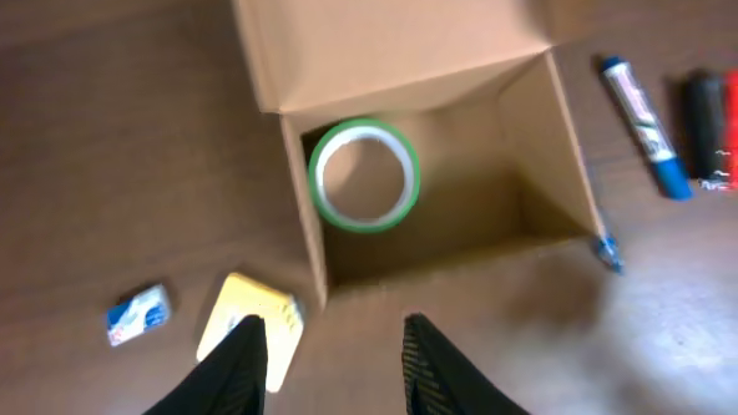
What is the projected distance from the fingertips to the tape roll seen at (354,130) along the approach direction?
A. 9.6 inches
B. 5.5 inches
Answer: A
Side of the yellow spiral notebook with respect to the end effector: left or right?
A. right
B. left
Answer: B
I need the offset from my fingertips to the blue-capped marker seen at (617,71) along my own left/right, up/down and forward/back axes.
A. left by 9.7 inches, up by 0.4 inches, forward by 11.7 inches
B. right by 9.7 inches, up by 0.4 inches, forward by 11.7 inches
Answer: B
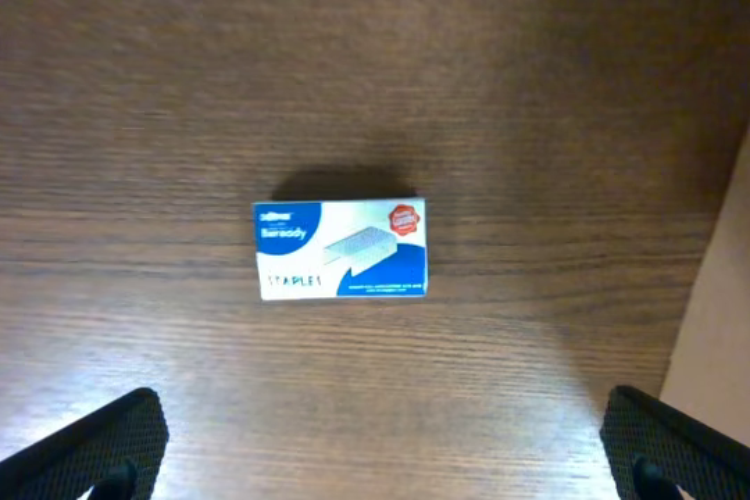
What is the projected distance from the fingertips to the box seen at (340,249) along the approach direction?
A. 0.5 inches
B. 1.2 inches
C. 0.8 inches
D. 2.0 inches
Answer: D
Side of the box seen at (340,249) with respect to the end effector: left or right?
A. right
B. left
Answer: B
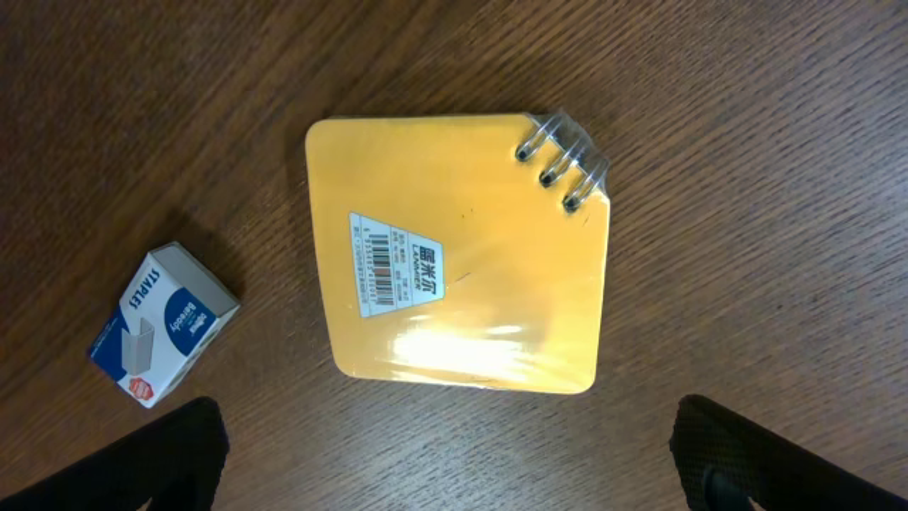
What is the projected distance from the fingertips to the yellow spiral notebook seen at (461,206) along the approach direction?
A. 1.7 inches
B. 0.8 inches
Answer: A
